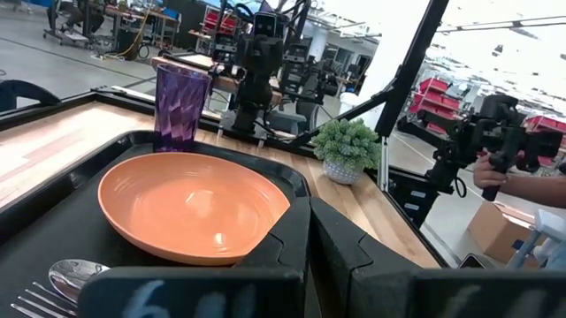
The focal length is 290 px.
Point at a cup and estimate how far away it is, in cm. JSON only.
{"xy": [183, 84], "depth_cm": 46.5}
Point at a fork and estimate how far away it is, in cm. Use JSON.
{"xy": [20, 299], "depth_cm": 22.8}
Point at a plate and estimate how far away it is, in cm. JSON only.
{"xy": [191, 206], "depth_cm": 40.5}
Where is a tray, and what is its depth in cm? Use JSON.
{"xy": [56, 222], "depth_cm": 31.0}
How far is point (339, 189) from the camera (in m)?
0.636
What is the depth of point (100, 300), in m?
0.036
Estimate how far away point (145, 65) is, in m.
4.959
